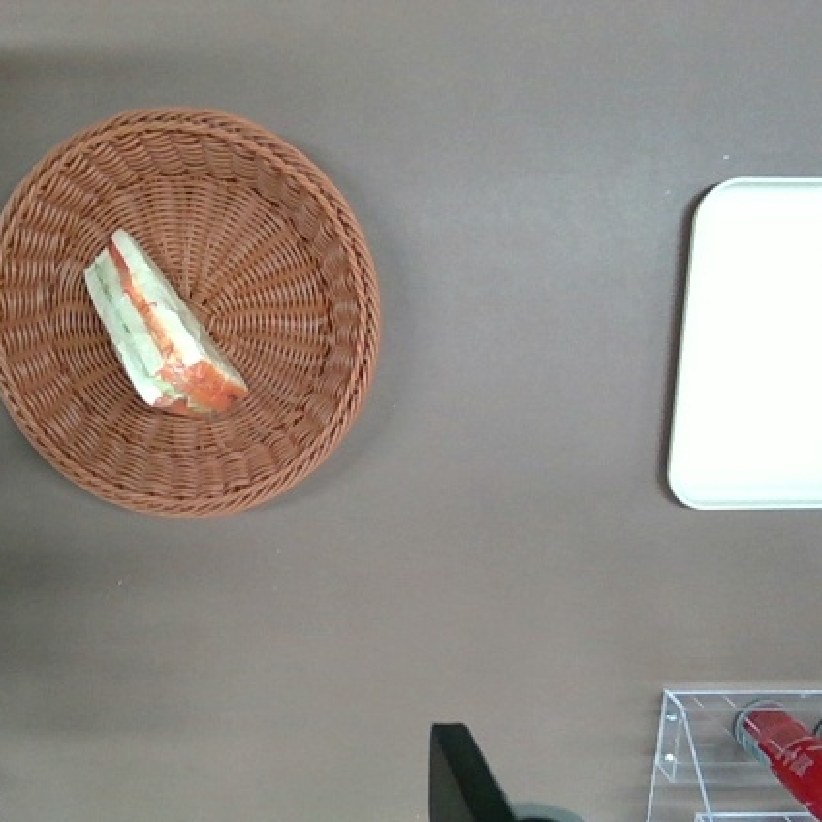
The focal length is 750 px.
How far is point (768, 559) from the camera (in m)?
0.656
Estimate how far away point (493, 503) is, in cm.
64.4
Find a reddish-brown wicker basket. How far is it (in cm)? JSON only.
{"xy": [280, 254], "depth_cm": 58.5}
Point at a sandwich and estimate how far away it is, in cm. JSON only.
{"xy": [163, 330], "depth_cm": 51.4}
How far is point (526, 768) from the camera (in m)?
0.698
